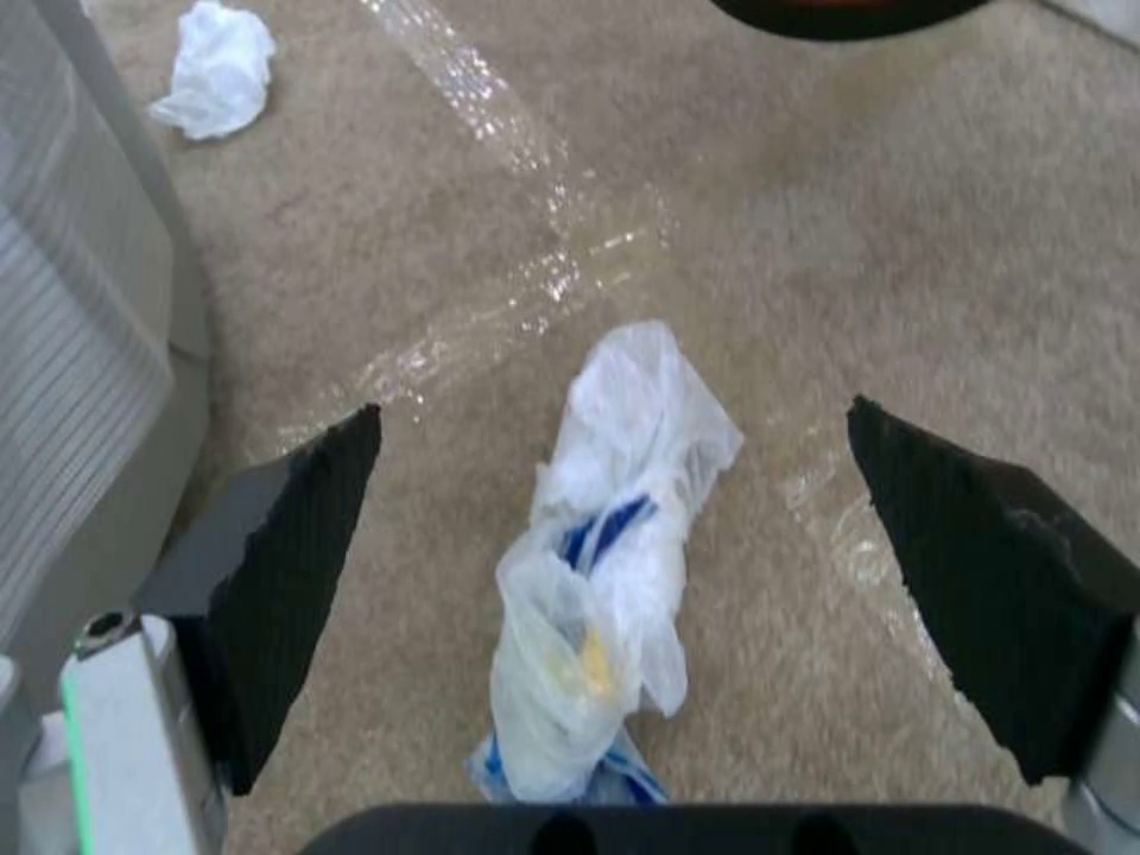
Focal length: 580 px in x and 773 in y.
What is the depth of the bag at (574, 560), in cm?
19.4
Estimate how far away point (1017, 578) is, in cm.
8.2
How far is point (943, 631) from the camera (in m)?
0.098
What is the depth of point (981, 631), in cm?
8.9
